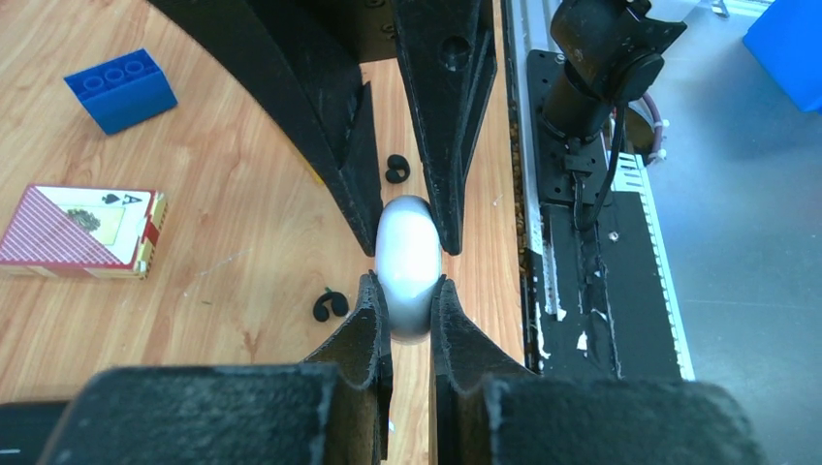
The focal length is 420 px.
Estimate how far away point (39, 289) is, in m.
0.29
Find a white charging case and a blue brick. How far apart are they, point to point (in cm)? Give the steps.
White charging case: at (407, 254), depth ≈ 13.8 cm
Blue brick: at (121, 89), depth ≈ 33.1 cm
Offset in the image plane ≈ 26.4 cm
Depth offset = 33.1 - 13.8 = 19.3 cm
Total distance = sqrt(offset in the image plane^2 + depth offset^2) = sqrt(26.4^2 + 19.3^2) = 32.7 cm
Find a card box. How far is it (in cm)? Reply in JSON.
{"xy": [82, 232], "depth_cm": 29.6}
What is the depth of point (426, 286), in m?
0.14
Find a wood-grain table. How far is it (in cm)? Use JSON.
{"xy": [243, 222], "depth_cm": 33.9}
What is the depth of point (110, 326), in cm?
29.0
